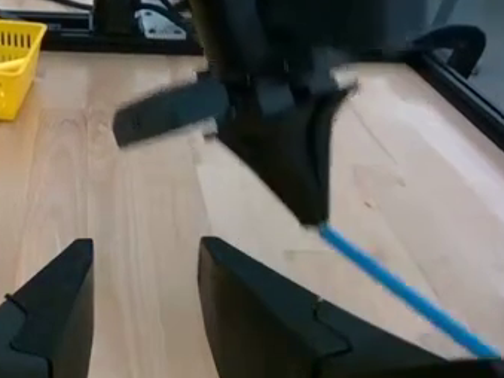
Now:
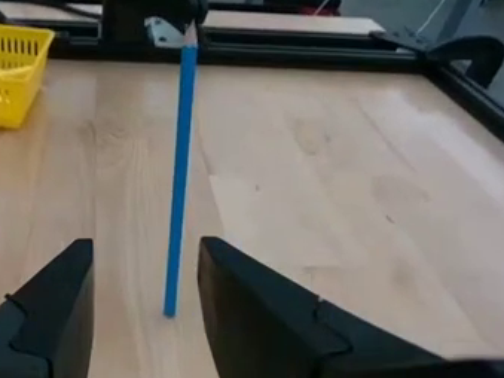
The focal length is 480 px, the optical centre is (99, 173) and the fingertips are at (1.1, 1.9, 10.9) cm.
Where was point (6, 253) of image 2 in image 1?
[2, 242]
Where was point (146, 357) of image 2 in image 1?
[138, 345]
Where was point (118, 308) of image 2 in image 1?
[110, 297]
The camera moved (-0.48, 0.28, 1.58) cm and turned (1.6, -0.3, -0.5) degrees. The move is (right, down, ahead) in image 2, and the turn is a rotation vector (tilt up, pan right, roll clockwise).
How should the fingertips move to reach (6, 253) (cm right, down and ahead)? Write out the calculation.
Same point in image 1: (2, 242)
Lens distortion: small
Without the rotation = (2, 242) rotated by (-1.6, 0.3, 0.5) degrees = (4, 255)
Shift in x = 4 - 6 = -2 px, too small to triangulate
Depth by eye ≈ 32.1 cm
Right of the camera = (x - centre x) · depth / focal length = (6 - 99) · 32.1 / 480 = -6.2 cm
Down from the camera = (y - centre y) · depth / focal length = (253 - 173) · 32.1 / 480 = 5.3 cm
Offset = (right, down, depth) - fingertips = (-6.2, 5.3, 32.1) - (1.1, 1.9, 10.9) = (-7.3, 3.4, 21.2) cm
Between the fingers? no
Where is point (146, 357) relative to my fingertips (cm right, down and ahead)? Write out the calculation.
Same point in image 1: (138, 345)
Lens distortion: small
Without the rotation = (138, 345) rotated by (-1.6, 0.3, 0.5) degrees = (139, 361)
Shift in x = 139 - 146 = -7 px, too small to triangulate
Depth by eye ≈ 26.6 cm
Right of the camera = (x - centre x) · depth / focal length = (146 - 99) · 26.6 / 480 = 2.6 cm
Down from the camera = (y - centre y) · depth / focal length = (357 - 173) · 26.6 / 480 = 10.2 cm
Offset = (right, down, depth) - fingertips = (2.6, 10.2, 26.6) - (1.1, 1.9, 10.9) = (1.5, 8.3, 15.7) cm
Between the fingers? no
